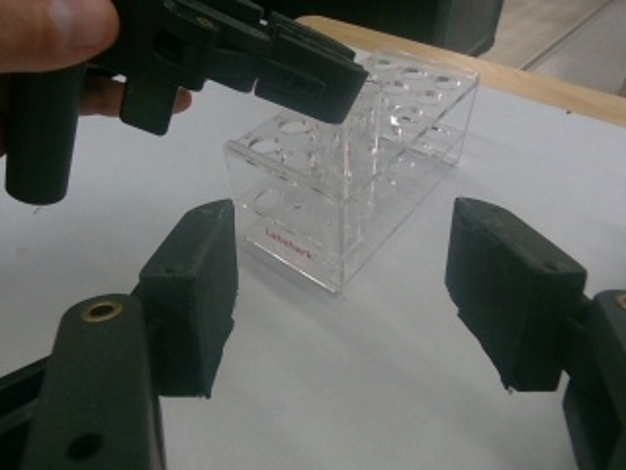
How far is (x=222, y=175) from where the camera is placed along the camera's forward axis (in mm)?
331

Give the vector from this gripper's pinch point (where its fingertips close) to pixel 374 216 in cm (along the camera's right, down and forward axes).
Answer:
(2.8, -1.8, 14.3)

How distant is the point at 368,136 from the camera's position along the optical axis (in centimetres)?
23.8

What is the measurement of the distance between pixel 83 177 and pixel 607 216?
384 mm

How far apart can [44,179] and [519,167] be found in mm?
310

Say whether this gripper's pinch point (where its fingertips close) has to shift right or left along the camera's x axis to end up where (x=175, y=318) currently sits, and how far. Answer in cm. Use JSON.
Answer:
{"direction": "left", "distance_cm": 3.3}

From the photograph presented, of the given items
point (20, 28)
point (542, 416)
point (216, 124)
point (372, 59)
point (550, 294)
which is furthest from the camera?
point (216, 124)

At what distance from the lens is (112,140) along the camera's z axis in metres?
0.370

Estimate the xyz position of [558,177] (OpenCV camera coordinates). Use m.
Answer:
(0.182, -0.043, 0.314)

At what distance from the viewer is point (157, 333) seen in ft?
0.234

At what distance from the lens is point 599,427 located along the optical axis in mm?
64

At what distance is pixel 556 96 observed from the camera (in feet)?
1.435

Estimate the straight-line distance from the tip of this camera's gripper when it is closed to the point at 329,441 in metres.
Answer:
0.117

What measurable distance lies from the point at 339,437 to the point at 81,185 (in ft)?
0.882

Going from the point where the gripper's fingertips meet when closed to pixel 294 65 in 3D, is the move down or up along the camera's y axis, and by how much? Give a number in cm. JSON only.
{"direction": "up", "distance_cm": 7.0}

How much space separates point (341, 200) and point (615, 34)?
2.679 m

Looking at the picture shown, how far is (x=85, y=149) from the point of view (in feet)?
1.188

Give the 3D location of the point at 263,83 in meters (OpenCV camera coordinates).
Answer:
(-0.019, -0.057, 0.159)

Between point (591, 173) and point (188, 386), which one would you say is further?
point (591, 173)

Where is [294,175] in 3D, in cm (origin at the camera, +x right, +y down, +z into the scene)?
(-0.9, -2.9, 21.0)

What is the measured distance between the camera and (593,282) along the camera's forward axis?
0.808 ft

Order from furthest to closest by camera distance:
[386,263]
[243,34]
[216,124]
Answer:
[216,124]
[386,263]
[243,34]

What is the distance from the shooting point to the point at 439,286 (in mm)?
248

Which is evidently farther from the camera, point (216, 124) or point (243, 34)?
point (216, 124)

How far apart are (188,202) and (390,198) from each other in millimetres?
145

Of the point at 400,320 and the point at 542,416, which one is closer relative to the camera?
the point at 542,416

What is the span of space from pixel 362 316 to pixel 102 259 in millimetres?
170
